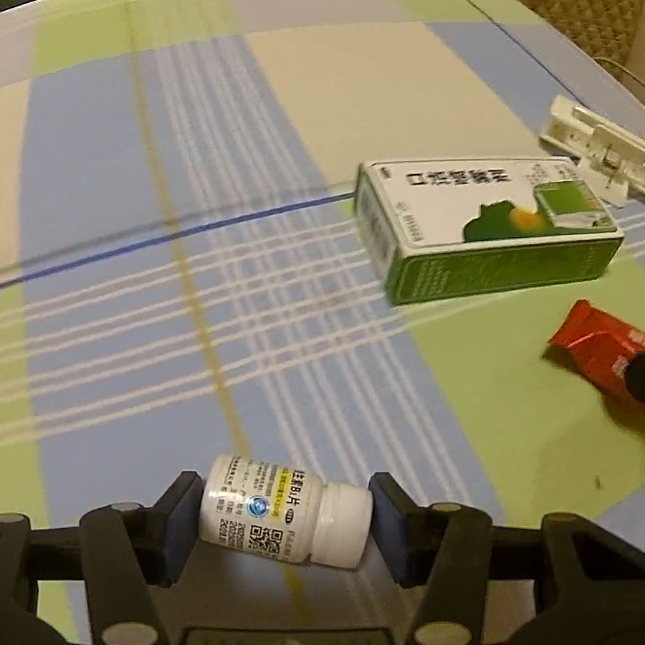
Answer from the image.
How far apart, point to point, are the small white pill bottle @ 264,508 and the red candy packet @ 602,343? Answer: About 137 millimetres, straight-line.
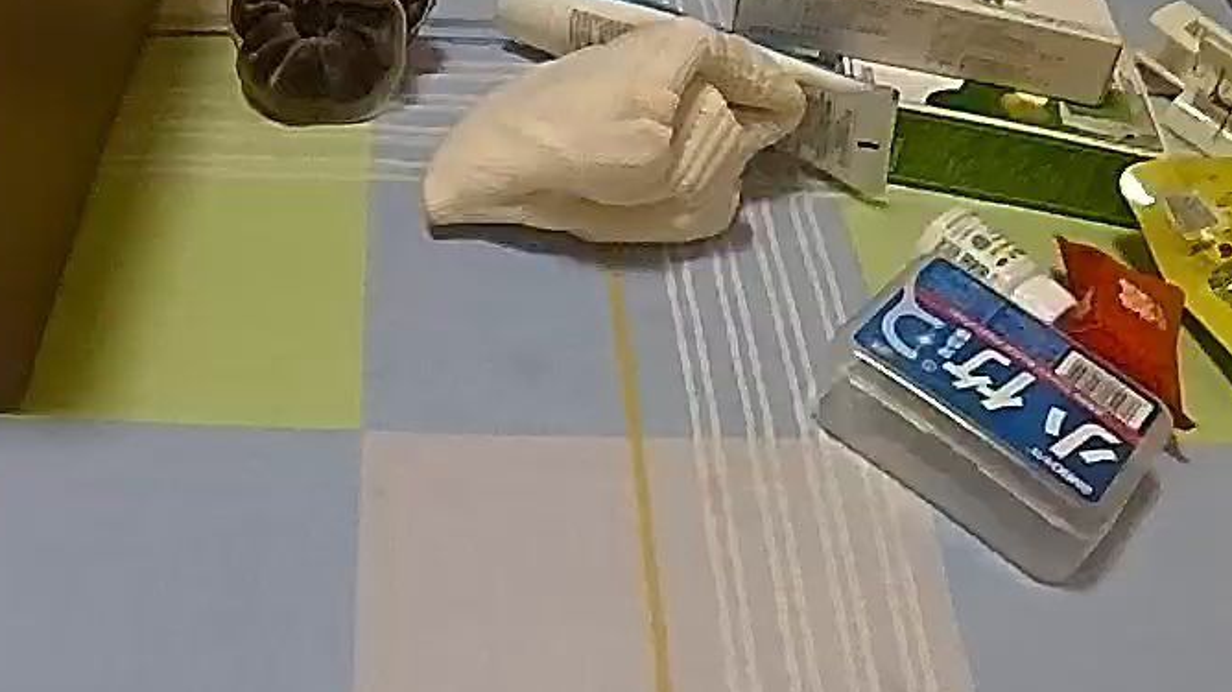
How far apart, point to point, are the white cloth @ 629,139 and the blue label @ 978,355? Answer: About 103 millimetres, straight-line.
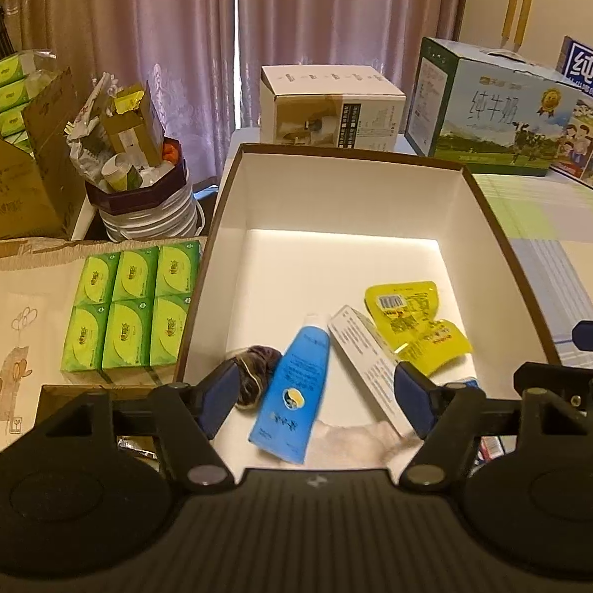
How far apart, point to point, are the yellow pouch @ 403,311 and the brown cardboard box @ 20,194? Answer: About 896 millimetres, straight-line.
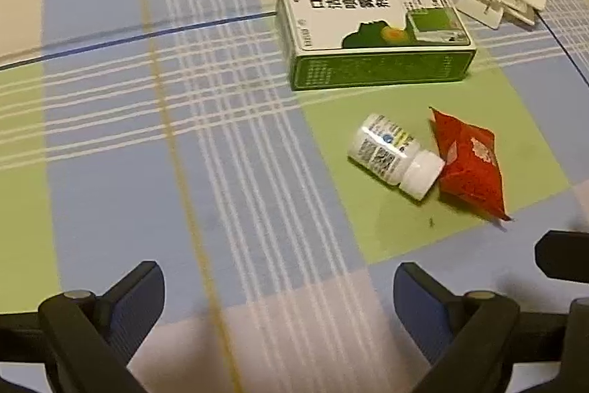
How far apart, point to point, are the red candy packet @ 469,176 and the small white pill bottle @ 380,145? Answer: About 47 millimetres, straight-line.
